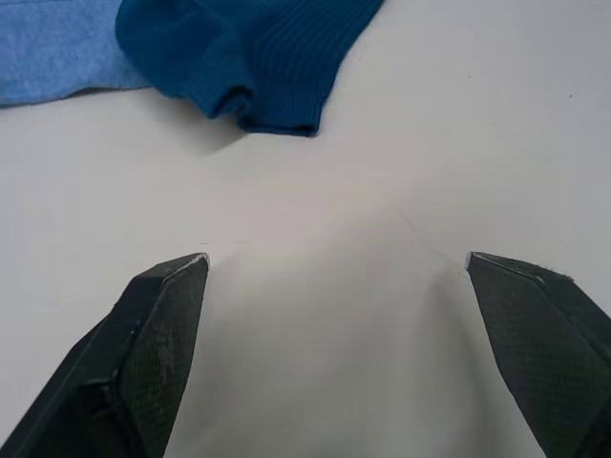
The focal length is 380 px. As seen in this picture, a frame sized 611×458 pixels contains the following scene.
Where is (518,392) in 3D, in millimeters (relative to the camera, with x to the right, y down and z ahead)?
(44, 34, 77)

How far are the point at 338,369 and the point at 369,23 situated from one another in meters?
0.187

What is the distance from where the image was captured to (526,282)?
7.5cm

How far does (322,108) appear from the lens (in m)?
0.171

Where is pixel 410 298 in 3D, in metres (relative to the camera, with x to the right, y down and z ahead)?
(0.035, 0.024, 0.127)

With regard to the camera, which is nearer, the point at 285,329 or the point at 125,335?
the point at 125,335

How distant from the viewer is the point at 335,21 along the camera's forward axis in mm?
195

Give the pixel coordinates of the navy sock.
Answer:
(258,57)

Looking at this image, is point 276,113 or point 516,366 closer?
point 516,366

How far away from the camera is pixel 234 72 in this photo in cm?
14.3

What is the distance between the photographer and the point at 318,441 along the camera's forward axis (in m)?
0.103

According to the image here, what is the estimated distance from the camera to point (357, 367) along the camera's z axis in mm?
115

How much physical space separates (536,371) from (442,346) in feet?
0.151

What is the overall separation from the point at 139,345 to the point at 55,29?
18.0cm

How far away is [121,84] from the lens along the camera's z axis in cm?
16.5

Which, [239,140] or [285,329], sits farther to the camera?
[239,140]

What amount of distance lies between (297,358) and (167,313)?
2.17 inches

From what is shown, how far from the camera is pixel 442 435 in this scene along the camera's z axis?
4.03 inches
